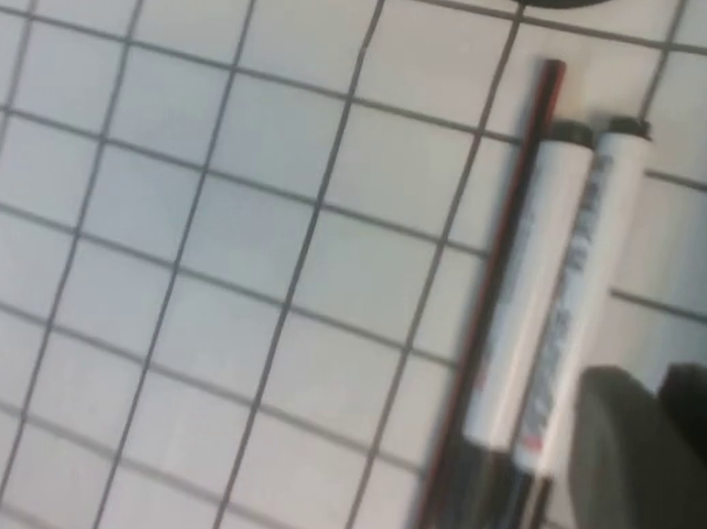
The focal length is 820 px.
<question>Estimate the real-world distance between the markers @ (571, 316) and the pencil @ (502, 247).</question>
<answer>About 3.2 cm.</answer>
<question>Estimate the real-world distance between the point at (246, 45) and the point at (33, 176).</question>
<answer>About 10.7 cm.</answer>
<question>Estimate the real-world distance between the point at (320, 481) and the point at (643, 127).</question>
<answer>About 16.2 cm.</answer>
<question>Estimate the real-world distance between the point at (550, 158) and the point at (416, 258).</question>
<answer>About 5.6 cm.</answer>
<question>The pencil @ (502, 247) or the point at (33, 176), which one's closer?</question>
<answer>The pencil @ (502, 247).</answer>
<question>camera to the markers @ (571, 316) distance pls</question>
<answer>About 26.2 cm.</answer>
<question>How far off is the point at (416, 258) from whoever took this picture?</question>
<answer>About 28.8 cm.</answer>
